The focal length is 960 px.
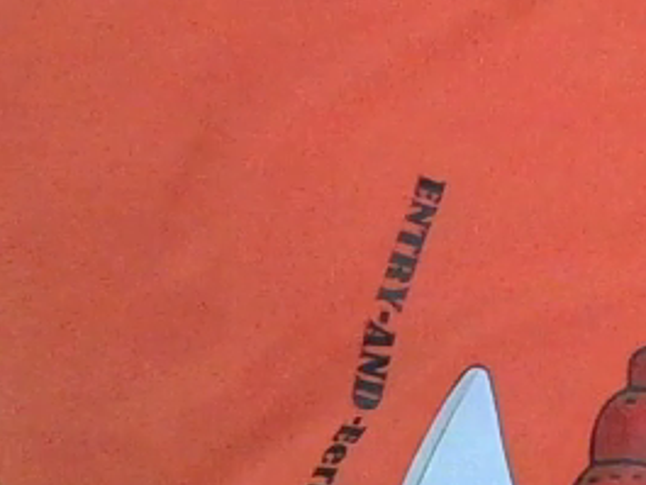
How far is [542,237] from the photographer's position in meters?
0.203

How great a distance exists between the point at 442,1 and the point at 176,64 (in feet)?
0.181

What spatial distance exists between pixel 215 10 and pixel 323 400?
0.077 metres

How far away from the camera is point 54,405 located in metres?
0.170

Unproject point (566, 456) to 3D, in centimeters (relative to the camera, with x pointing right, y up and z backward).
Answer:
(5.4, -4.7, -21.2)

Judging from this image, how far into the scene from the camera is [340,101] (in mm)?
182

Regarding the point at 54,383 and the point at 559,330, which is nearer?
the point at 54,383

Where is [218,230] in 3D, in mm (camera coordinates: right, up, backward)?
(-19, 2, -176)

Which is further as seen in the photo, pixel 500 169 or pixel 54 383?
pixel 500 169

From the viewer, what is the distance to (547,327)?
20.6 cm

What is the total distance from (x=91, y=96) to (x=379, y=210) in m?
0.059

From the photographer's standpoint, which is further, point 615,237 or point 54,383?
point 615,237

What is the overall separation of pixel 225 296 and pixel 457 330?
5.0cm

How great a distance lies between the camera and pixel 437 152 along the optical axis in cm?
19.1

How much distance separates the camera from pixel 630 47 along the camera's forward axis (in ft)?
0.674

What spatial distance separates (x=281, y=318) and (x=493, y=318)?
0.154 ft

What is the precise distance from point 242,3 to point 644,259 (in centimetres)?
10.8

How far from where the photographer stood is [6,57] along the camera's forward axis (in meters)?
0.159

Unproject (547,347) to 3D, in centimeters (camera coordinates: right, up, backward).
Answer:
(4.9, -2.3, -20.7)

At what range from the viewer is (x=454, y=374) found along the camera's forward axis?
0.652ft

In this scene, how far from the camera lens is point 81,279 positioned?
16.9 centimetres
